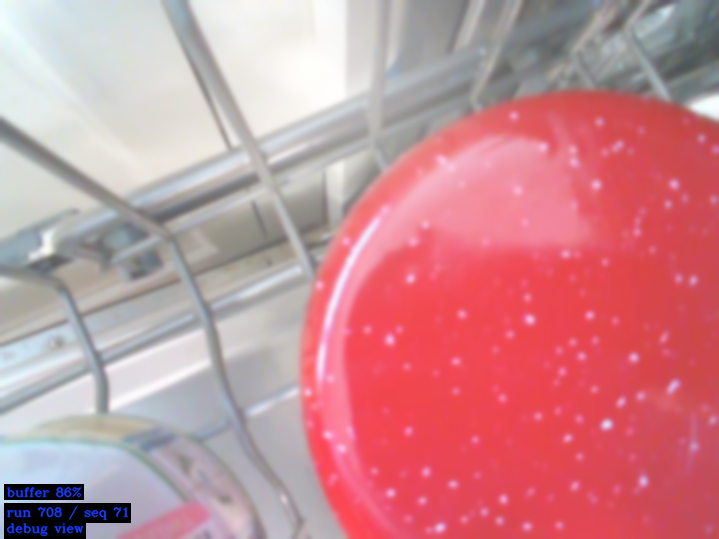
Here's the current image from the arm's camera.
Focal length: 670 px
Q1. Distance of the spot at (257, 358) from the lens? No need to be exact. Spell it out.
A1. Fifty-one centimetres.

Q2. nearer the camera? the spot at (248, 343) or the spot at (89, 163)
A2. The spot at (89, 163).

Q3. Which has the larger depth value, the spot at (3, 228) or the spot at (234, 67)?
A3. The spot at (3, 228).

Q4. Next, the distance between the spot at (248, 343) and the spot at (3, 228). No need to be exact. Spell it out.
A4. Nineteen centimetres.

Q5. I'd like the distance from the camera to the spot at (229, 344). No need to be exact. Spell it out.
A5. Fifty-two centimetres.

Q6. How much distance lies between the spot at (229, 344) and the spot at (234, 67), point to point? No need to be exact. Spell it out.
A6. Twenty-five centimetres.

